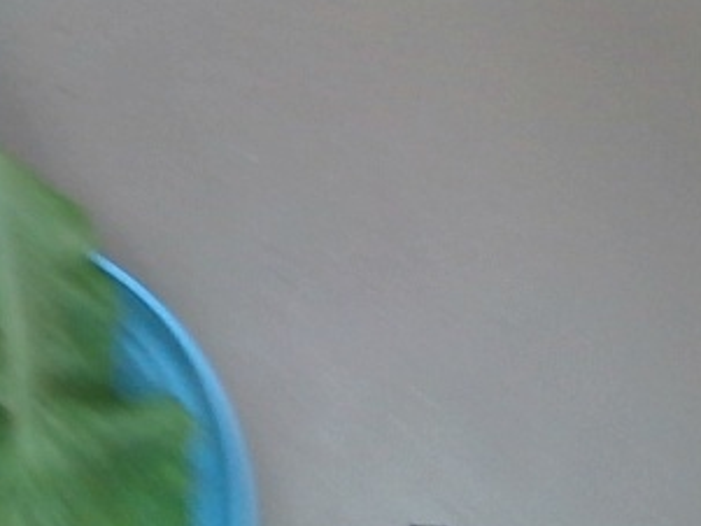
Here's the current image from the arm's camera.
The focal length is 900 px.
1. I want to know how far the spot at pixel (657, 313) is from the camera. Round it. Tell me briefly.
The depth at the spot at pixel (657, 313) is 14 in.
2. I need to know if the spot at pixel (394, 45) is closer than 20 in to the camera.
yes
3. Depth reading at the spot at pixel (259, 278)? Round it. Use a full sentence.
The estimated depth of the spot at pixel (259, 278) from the camera is 13 in.
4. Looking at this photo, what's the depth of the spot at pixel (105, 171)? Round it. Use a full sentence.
The spot at pixel (105, 171) is at a depth of 12 in.
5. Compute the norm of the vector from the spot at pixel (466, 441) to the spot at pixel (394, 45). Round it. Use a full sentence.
Going straight from the spot at pixel (466, 441) to the spot at pixel (394, 45) covers 6 in.
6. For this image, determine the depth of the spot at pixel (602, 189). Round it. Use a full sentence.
Seen from the camera, the spot at pixel (602, 189) lies at a depth of 14 in.
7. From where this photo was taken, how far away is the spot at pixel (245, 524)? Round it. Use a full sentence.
Along the camera's viewing axis, the spot at pixel (245, 524) is 11 in out.
